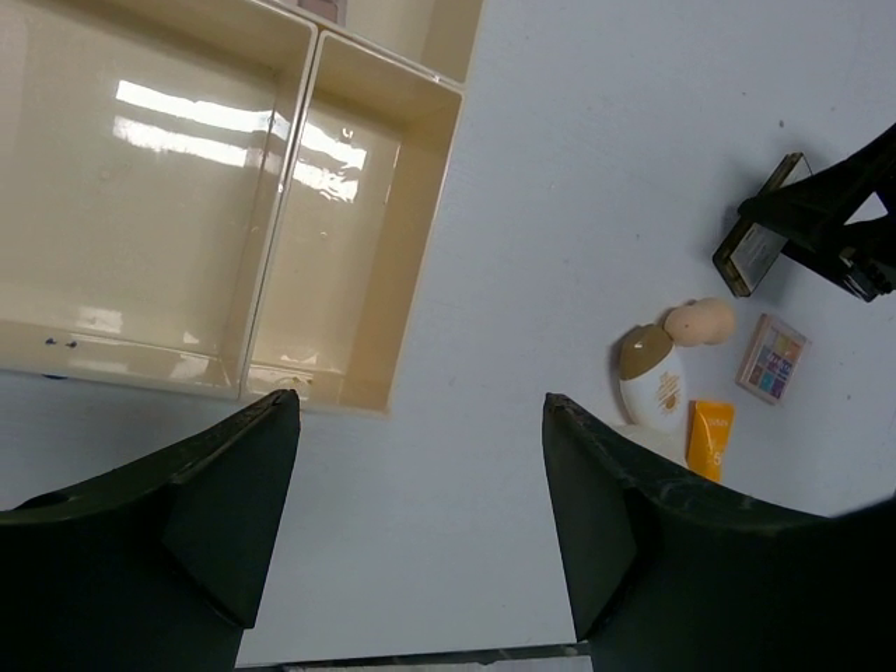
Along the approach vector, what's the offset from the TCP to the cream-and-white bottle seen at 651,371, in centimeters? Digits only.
16.8
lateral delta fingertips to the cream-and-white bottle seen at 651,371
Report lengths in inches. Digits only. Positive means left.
-6.6
